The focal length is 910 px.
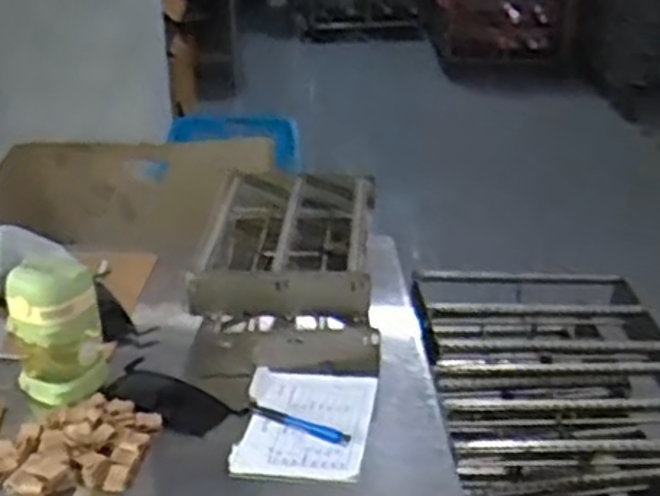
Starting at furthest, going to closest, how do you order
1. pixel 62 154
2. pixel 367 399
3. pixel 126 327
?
pixel 62 154 → pixel 126 327 → pixel 367 399

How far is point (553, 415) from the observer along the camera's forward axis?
42.46 inches

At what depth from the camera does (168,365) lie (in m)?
1.083

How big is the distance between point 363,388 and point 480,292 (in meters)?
0.310

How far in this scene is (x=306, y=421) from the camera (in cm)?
96.1

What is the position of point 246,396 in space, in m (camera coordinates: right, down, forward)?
(-0.093, 0.166, 1.018)

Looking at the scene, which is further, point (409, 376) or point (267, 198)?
point (267, 198)

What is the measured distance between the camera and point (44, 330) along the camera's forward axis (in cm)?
95.7

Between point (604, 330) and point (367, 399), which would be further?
point (604, 330)

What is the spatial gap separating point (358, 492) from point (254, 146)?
1.531 m

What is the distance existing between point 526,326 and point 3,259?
693 millimetres

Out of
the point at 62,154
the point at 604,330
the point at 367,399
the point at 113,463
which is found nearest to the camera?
the point at 113,463

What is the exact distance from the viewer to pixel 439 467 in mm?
934

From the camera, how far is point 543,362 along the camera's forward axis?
112.5 cm

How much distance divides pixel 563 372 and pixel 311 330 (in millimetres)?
325

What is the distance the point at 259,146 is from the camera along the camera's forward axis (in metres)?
2.296

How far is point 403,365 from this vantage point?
108.9cm

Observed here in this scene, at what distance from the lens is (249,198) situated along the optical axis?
1.319 m

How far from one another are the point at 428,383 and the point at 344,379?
10.5 centimetres

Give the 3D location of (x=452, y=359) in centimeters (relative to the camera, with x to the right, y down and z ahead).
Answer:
(15.6, 14.1, 114.8)

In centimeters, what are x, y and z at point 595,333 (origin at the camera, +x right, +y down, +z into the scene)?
(37.1, 11.9, 125.6)

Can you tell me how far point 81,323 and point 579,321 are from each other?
2.175 feet

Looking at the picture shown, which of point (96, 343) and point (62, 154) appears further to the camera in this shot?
point (62, 154)
